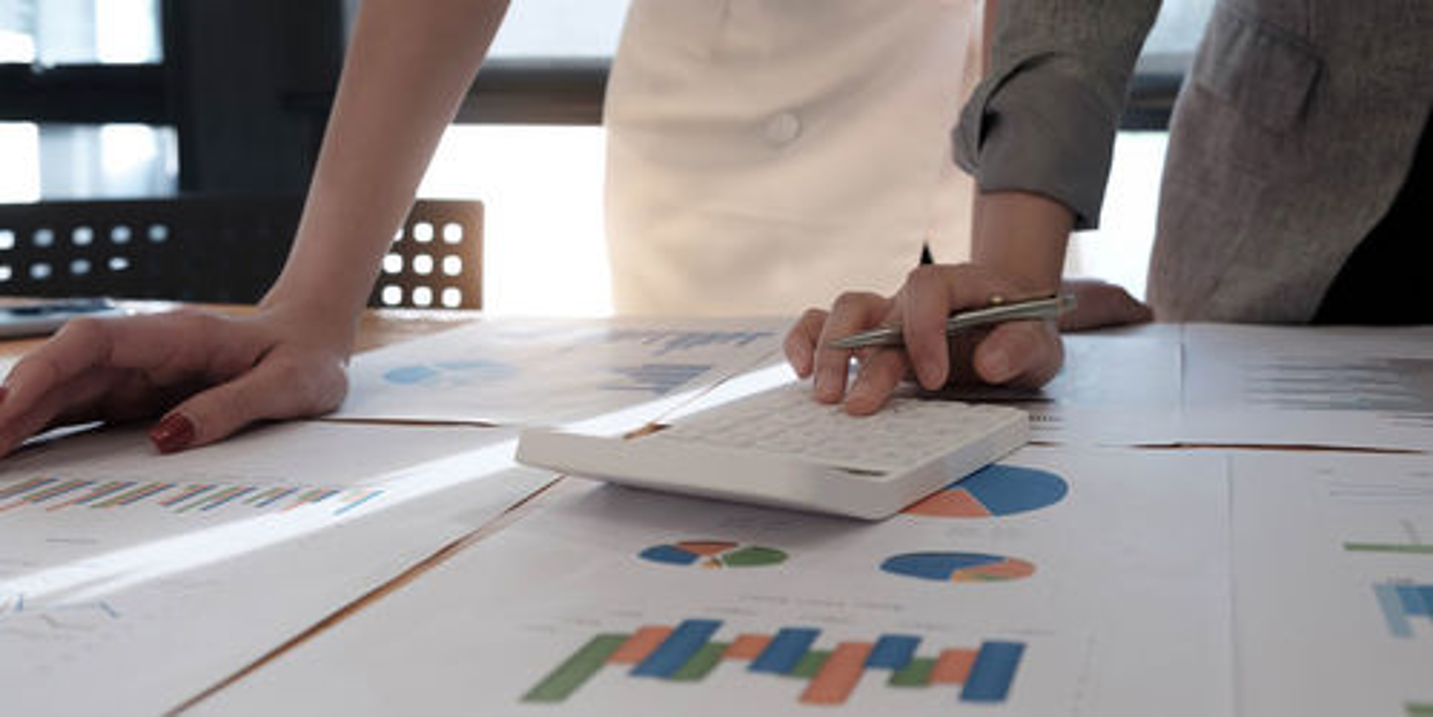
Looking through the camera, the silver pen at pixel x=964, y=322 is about 40.2 inches away.
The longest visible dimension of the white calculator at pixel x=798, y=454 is 7.4 inches.
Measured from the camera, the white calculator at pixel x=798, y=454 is 33.7 inches away.
